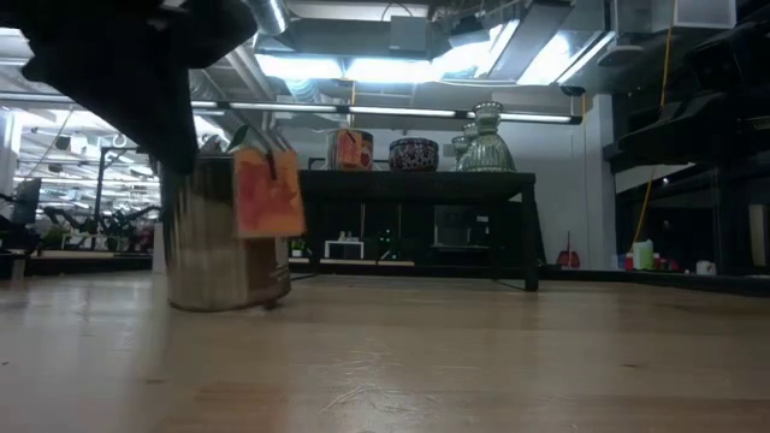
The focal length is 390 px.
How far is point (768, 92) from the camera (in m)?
0.33
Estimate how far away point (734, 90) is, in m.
0.35
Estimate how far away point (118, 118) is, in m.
0.20
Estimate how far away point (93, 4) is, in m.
0.17
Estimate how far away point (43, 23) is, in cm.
16.8
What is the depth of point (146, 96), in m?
0.19
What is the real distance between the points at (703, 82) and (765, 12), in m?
0.08
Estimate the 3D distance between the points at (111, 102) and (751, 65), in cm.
47.1
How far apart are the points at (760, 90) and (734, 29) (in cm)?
5.7
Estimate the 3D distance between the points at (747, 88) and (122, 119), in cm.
46.1
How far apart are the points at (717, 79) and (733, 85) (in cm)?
1.4
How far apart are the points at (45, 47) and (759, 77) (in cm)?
49.2
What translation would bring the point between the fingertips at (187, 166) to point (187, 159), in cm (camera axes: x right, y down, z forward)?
0.3, -0.3, -0.6
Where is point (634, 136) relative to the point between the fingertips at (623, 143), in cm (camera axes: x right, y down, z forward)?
0.6, -0.5, -0.6
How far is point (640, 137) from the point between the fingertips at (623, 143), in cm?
1.3
